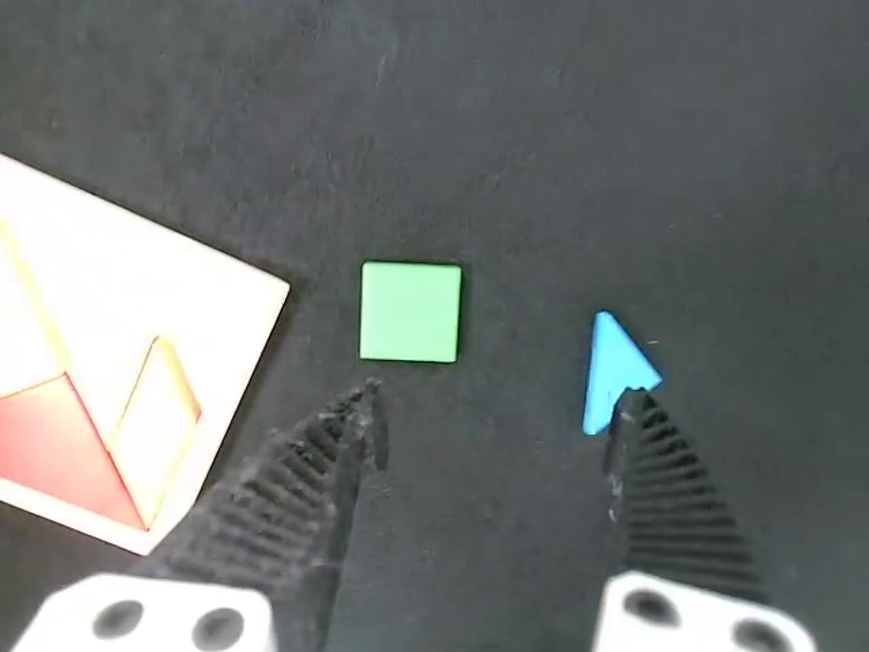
<question>For my lab report, what is the width of the green square, in inches? Return JSON.</question>
<answer>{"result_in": 1.4}</answer>
<question>From the camera, how far is the tray, in inches? Return JSON.</question>
<answer>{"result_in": 9.0}</answer>
<question>Give the 3D distance separating the small blue triangle at [611, 368] and the green square at [412, 314]. Give it in inches. Return JSON.</question>
<answer>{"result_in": 3.1}</answer>
<question>What's the depth to the small blue triangle, in inches? Return JSON.</question>
<answer>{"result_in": 9.2}</answer>
